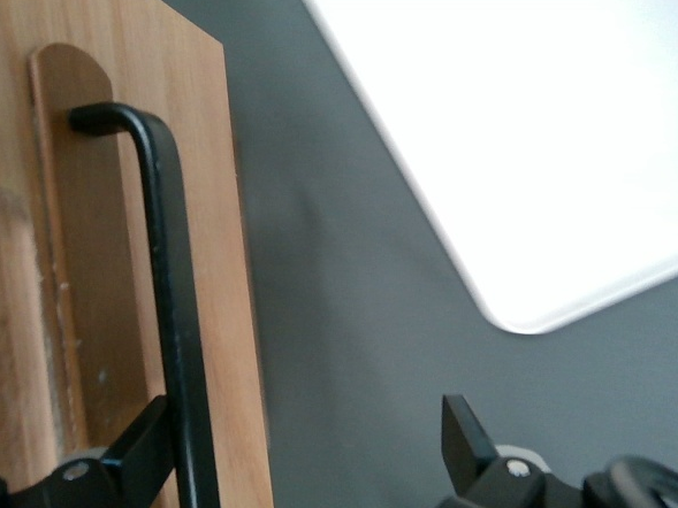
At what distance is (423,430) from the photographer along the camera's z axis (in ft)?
1.308

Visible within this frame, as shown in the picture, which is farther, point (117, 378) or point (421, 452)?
point (421, 452)

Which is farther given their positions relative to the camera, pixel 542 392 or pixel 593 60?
pixel 542 392

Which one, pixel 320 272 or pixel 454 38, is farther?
pixel 320 272

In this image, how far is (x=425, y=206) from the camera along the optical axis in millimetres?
380

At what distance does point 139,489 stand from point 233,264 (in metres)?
0.124

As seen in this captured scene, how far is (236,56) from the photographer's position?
419mm

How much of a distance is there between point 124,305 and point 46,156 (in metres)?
0.054

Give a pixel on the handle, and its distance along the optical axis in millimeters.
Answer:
(174, 298), 130 millimeters

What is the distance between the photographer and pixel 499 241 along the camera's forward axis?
1.198ft

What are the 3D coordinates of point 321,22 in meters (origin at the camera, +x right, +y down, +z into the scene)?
(-0.015, -0.206, 0.391)

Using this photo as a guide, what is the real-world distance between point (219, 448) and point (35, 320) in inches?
3.63

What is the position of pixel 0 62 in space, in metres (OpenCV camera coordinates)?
(-0.101, -0.057, 0.129)

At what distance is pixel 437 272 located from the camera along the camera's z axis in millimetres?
383

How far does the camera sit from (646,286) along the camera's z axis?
33.8 centimetres

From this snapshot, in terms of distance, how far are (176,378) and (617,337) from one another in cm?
34.4

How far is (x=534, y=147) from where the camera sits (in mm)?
351

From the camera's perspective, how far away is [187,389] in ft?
0.424
